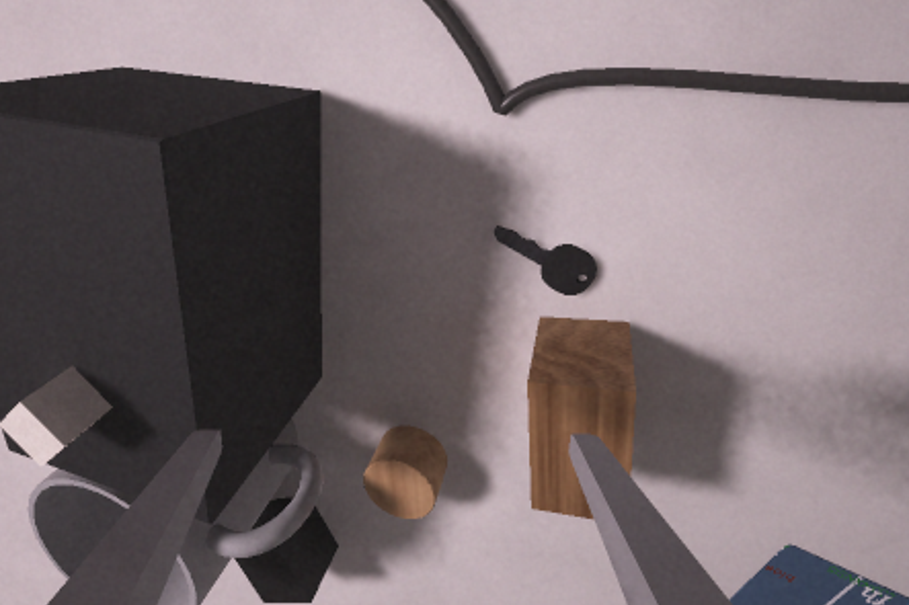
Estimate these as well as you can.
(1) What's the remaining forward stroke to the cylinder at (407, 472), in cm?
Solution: 9.4 centimetres
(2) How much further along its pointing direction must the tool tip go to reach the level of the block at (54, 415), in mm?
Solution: 39 millimetres
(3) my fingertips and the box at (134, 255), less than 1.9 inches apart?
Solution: no
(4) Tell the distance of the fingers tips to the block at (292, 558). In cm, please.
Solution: 20.9 centimetres
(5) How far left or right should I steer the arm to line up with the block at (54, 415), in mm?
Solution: left: 108 millimetres
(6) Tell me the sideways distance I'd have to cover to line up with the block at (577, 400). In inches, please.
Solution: right: 2.3 inches
